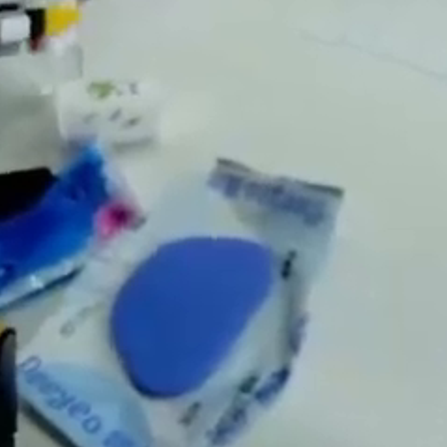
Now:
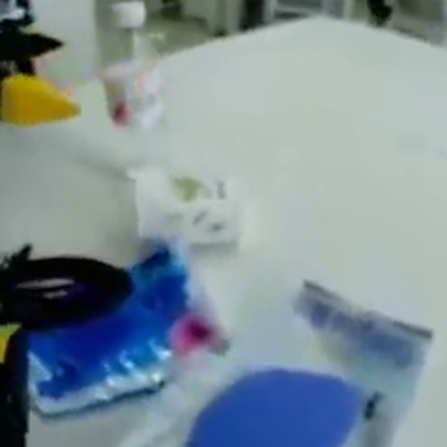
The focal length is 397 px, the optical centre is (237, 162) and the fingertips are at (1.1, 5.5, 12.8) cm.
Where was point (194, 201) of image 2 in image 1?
[108, 100]
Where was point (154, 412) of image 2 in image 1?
[77, 288]
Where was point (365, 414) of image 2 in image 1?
[282, 273]
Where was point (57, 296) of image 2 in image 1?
out of view
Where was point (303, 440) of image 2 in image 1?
[222, 303]
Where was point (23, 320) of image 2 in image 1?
out of view
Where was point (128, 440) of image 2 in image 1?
[54, 316]
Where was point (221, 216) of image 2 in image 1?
[135, 110]
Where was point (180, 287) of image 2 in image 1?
[97, 172]
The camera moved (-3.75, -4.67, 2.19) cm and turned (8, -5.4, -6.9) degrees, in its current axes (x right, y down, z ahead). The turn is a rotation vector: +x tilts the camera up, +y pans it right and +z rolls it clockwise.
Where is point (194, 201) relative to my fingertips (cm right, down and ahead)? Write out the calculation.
Same point in image 1: (108, 100)
Lens distortion: too large to triangulate
Depth: about 29.3 cm
Right of the camera = (x - centre x) * depth / focal length = (194 - 237) * 29.3 / 397 = -3.2 cm
Down from the camera = (y - centre y) * depth / focal length = (201 - 162) * 29.3 / 397 = 2.9 cm
From the fingertips = (right, down, depth) - fingertips = (-3.2, 2.9, 29.3) - (1.1, 5.5, 12.8) = (-4.3, -2.6, 16.5) cm
Between the fingers? no
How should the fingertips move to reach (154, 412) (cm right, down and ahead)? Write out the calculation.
Same point in image 1: (77, 288)
Lens distortion: too large to triangulate
Depth: about 18.6 cm
Right of the camera: about -4.6 cm
Down from the camera: about 14.0 cm
From the fingertips = (right, down, depth) - fingertips = (-4.6, 14.0, 18.6) - (1.1, 5.5, 12.8) = (-5.7, 8.5, 5.8) cm
Between the fingers? no
